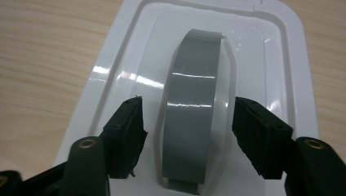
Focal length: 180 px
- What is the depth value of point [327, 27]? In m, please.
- Roughly 0.176 m from the viewpoint.
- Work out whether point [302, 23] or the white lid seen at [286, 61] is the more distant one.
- Point [302, 23], by depth.
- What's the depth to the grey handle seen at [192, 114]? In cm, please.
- 9.2 cm, roughly.
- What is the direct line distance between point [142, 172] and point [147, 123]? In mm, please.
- Approximately 33 mm.
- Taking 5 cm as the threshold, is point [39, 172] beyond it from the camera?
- yes
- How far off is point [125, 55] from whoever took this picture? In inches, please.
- 5.9 in or so.
